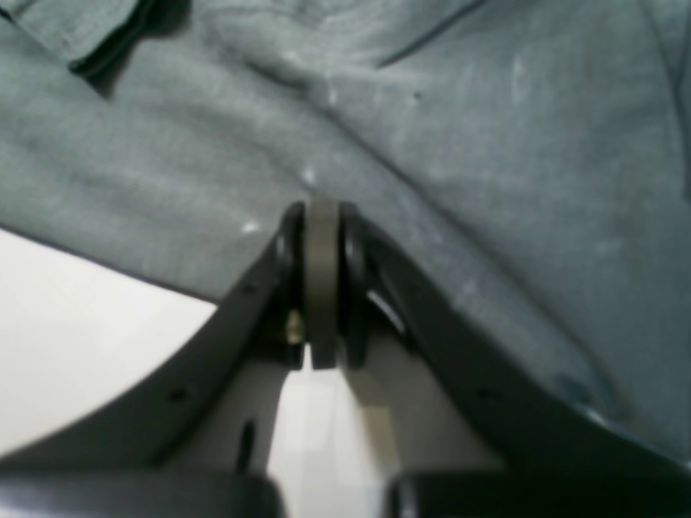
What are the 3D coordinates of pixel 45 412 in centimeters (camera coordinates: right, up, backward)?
(-11.2, -5.7, -14.1)

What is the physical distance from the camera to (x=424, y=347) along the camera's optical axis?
0.217ft

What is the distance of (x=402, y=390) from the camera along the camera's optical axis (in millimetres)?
76

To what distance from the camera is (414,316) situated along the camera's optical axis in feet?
0.240

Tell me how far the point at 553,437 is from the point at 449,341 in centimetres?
2.1

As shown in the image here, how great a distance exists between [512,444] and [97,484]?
46 millimetres

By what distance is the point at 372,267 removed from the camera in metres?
0.089

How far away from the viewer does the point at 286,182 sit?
0.133m

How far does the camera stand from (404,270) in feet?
0.283

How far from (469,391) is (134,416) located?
47 mm

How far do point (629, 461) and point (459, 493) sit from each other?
2.5 cm

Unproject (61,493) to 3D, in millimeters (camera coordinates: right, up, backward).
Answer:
(-27, -22, -36)

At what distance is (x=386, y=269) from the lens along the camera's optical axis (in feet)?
0.282

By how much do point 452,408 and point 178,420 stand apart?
0.038m

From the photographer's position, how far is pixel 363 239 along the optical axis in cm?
9.4

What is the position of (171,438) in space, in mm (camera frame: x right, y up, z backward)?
(-22, -22, -48)

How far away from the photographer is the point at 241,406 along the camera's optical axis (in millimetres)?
65
